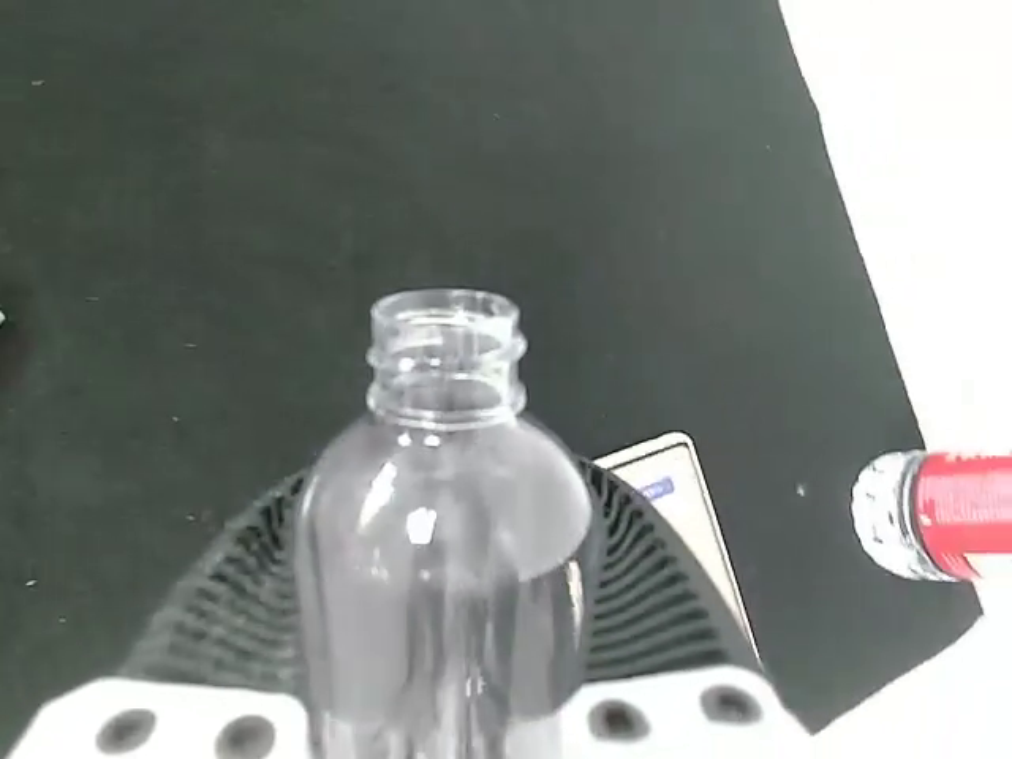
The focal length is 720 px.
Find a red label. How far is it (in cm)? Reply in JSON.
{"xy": [968, 516], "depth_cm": 34.0}
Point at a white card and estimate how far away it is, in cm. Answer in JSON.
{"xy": [688, 509], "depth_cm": 31.2}
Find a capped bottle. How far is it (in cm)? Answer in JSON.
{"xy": [887, 516], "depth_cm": 36.3}
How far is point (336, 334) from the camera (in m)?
0.27
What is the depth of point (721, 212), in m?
0.36
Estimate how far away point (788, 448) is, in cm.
34.8
